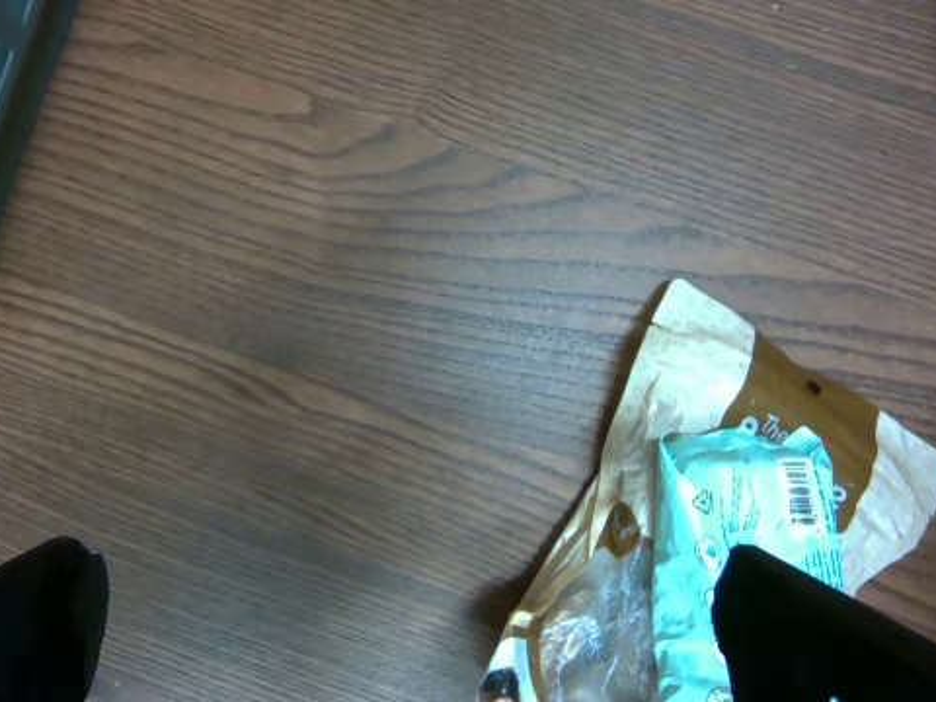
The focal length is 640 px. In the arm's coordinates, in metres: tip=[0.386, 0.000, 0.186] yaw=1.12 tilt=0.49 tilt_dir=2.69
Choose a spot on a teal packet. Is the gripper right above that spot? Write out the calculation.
Teal packet: at (743, 486)
Where the gripper would land: (393, 441)
Offset right in the image ≈ 0.132 m
Offset up in the image ≈ -0.011 m
Image right, in the arm's axes = (cos(yaw), sin(yaw)) = (cos(1.12), sin(1.12)) = (0.436, 0.900)
Image up, in the arm's axes = (-sin(yaw), cos(yaw)) = (-0.900, 0.436)
Move = offset right × image right + offset up × image up = 0.132 × (0.436, 0.900) + (-0.011) × (-0.900, 0.436) = (0.067, 0.114) m
New position = tip + move = (0.386, 0.000) + (0.067, 0.114) = (0.453, 0.114) m
Distance to move = √(0.067² + 0.114²) = 0.132 m
Lined up (within 0.02 m)? 0.132 ≥ 0.02, so no
